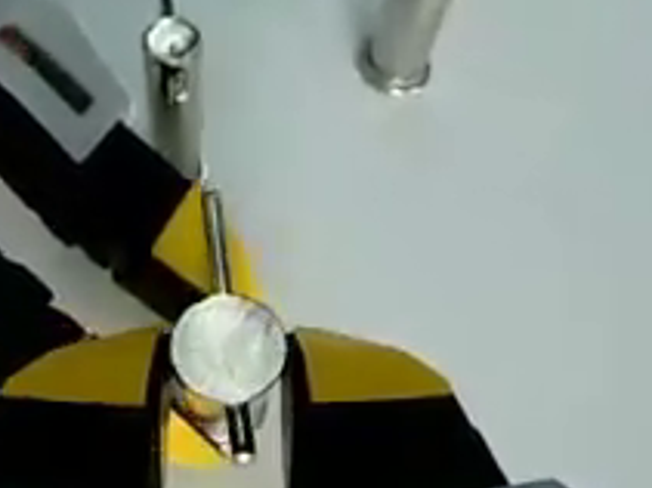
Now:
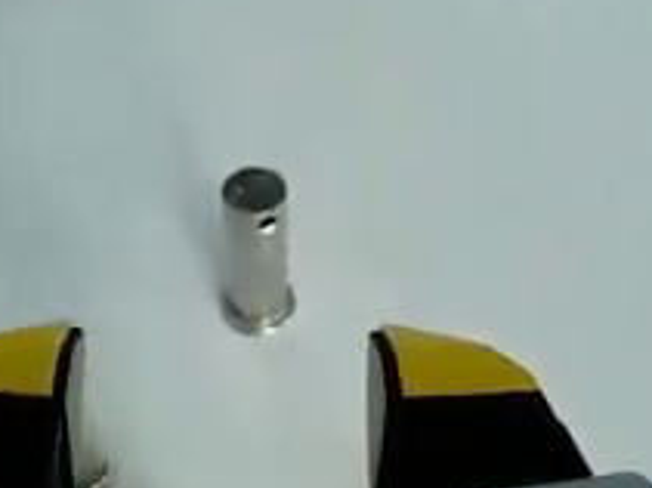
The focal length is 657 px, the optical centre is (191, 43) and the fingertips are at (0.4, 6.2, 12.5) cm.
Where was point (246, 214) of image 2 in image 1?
out of view
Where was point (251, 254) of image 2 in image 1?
out of view
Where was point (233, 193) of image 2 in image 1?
out of view
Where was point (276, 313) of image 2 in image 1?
[410, 78]
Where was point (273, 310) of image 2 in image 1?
[408, 74]
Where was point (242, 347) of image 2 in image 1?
[370, 99]
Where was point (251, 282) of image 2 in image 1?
[398, 39]
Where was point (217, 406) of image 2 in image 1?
[332, 147]
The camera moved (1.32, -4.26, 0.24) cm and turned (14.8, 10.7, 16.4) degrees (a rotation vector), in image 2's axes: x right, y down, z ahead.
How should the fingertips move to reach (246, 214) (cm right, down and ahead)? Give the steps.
Same point in image 1: out of view, so can't triangulate
Estimated depth: about 17.9 cm
Right of the camera = (x - centre x) * depth / focal length = (246 - 191) * 17.9 / 657 = 1.5 cm
Down from the camera = (y - centre y) * depth / focal length = (214 - 43) * 17.9 / 657 = 4.7 cm
From the fingertips = (right, down, depth) - fingertips = (1.5, 4.7, 17.9) - (0.4, 6.2, 12.5) = (1.1, -1.5, 5.4) cm
If I closed now, would that point be between the fingertips? no
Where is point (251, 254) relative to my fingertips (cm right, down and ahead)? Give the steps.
Same point in image 1: out of view, so can't triangulate
Estimated depth: about 18.7 cm
Right of the camera: about 1.8 cm
Down from the camera: about 6.3 cm
From the fingertips = (right, down, depth) - fingertips = (1.8, 6.3, 18.7) - (0.4, 6.2, 12.5) = (1.4, 0.1, 6.2) cm
If I closed now, would that point be between the fingertips? no
